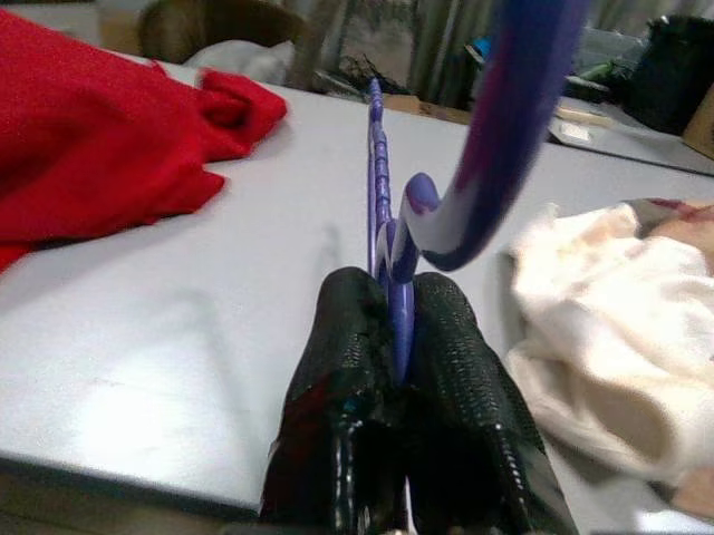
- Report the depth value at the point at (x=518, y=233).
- Around 43.9 cm.
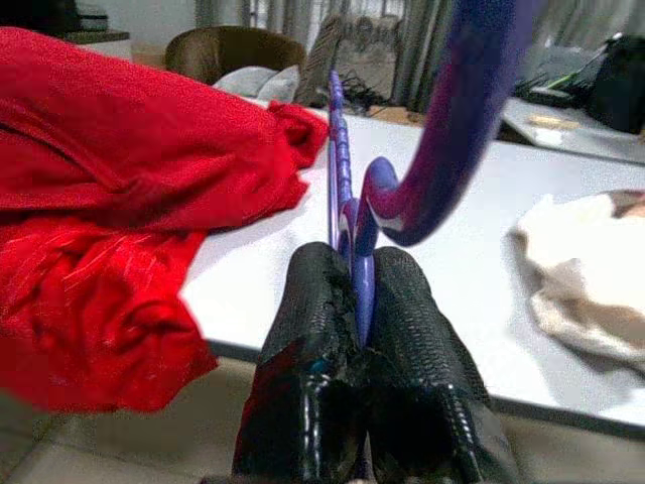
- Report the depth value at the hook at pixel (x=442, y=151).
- Around 5.1 cm.
